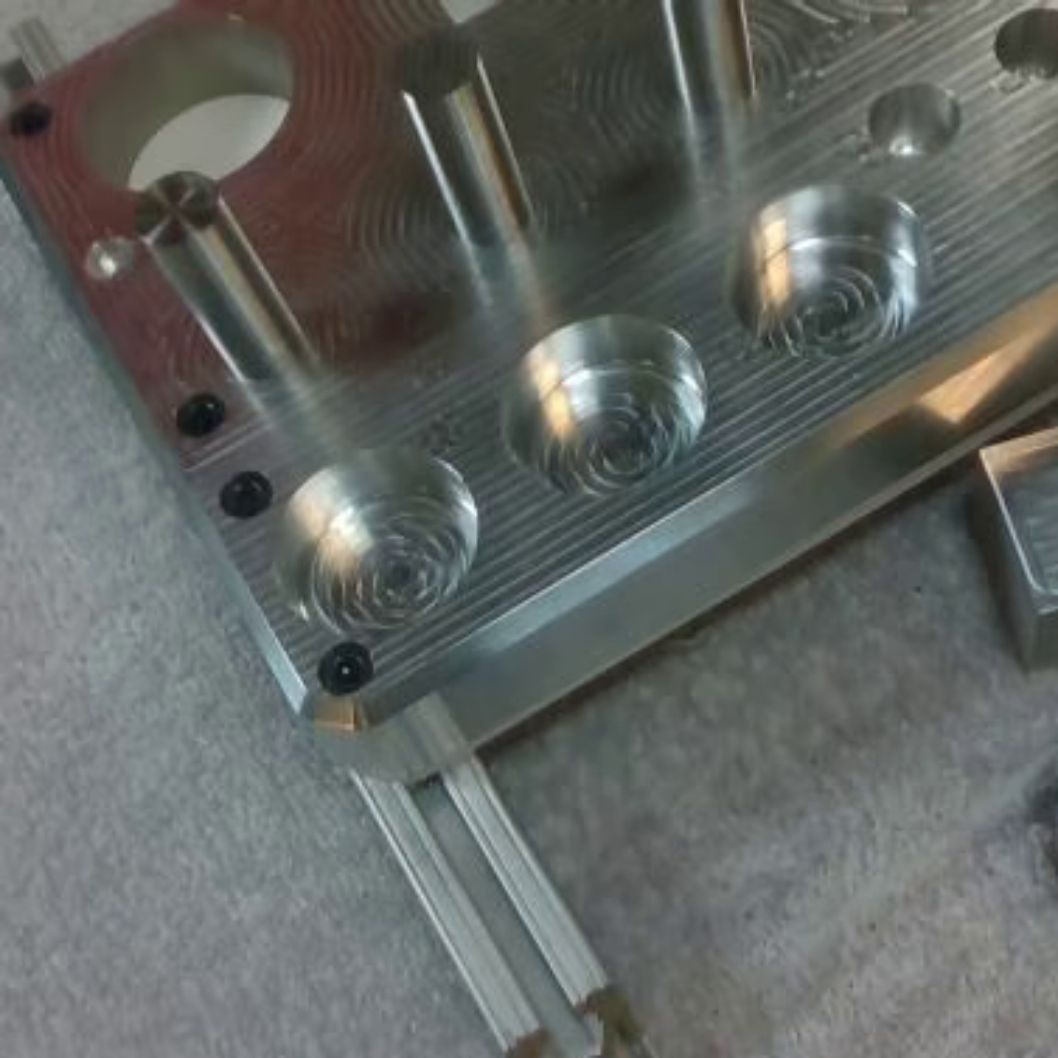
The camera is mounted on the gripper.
If the picture stays fixed, which way must the frame move to put the cylinder @ (200, 251) in the centre, right or left? -> Left
If the cylinder @ (200, 251) is the target, which direction of camera turn would correct the aim, left or right? -> Left
